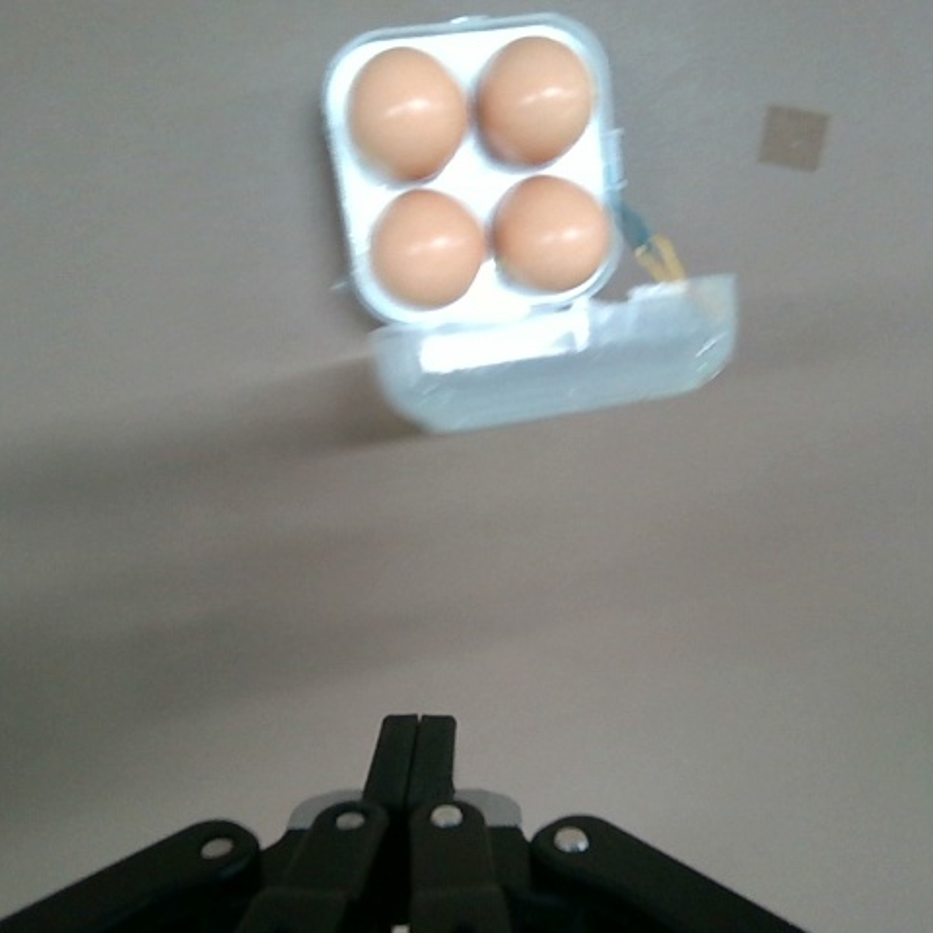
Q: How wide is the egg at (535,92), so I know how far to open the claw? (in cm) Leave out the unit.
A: 3.9
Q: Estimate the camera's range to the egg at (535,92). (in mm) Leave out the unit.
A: 252
